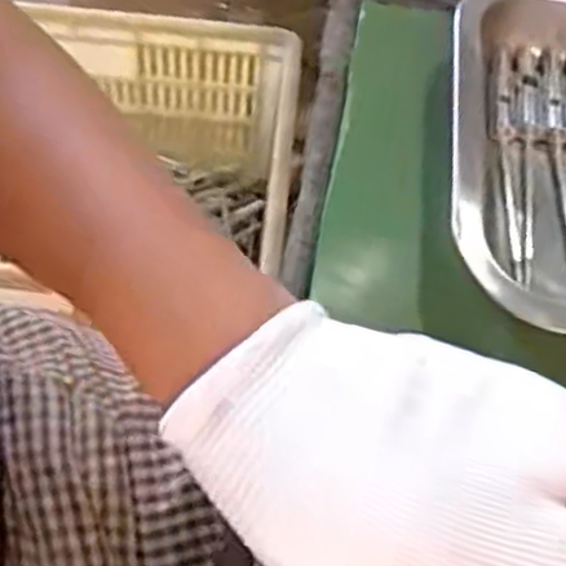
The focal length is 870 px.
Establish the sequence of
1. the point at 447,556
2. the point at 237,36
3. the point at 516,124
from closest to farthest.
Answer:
the point at 447,556 → the point at 516,124 → the point at 237,36

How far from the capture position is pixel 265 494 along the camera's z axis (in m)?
0.248

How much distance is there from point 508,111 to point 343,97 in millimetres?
77

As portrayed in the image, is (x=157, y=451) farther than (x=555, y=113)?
Yes

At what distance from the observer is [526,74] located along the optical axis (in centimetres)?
40.9

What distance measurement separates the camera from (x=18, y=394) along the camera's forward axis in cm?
45.1

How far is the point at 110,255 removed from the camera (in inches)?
11.64

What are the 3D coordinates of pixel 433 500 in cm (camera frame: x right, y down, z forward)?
(3.8, 5.5, 23.2)

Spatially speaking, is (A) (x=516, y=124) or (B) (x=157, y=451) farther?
(B) (x=157, y=451)

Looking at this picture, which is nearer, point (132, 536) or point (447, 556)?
point (447, 556)

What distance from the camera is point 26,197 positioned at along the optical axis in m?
0.312

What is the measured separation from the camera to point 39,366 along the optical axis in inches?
18.34

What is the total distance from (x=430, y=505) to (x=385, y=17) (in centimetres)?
28.1

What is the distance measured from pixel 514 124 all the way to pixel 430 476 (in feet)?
0.712

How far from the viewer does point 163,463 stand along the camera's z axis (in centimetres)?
44.4

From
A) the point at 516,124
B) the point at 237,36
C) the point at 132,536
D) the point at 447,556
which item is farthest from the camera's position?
the point at 237,36

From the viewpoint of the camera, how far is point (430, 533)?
0.231 meters

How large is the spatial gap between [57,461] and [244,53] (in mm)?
534

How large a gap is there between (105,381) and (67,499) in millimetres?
67

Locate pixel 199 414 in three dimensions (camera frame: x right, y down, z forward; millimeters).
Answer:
(-24, 37, 256)

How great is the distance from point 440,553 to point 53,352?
301 millimetres

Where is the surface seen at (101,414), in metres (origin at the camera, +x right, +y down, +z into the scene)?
(-0.094, 0.067, 0.453)

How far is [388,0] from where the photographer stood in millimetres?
442
